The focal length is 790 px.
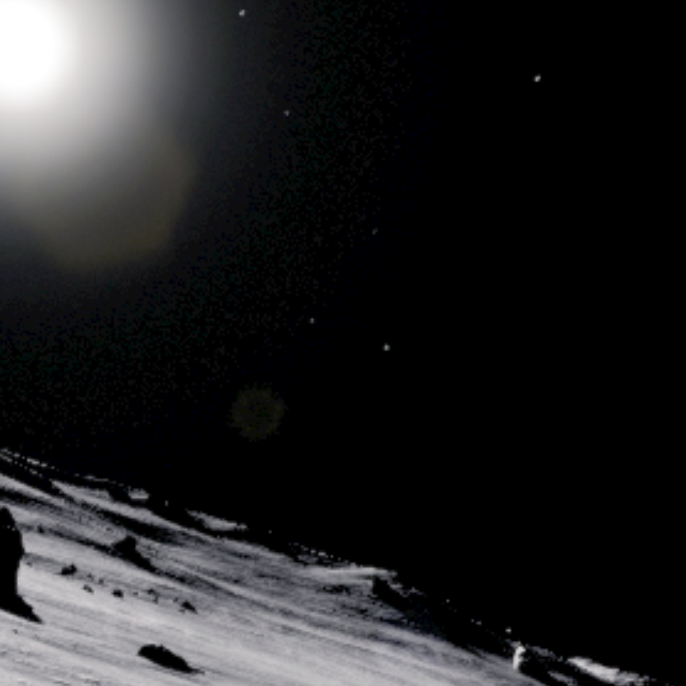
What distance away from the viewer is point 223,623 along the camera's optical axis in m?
25.8

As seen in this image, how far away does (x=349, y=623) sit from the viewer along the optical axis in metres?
69.5

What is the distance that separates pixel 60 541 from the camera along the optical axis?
41.9 metres

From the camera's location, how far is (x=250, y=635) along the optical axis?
24.4 metres

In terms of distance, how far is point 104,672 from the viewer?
23.0 feet

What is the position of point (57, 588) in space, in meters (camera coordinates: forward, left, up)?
(18.83, 7.20, -6.31)

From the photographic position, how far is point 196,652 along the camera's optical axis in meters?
14.1

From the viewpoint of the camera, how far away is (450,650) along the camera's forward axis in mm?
73890

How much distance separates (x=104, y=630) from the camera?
12.3 meters

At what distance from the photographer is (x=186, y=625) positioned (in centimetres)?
2052

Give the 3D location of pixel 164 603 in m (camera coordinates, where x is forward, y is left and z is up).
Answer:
(25.88, 6.22, -9.20)
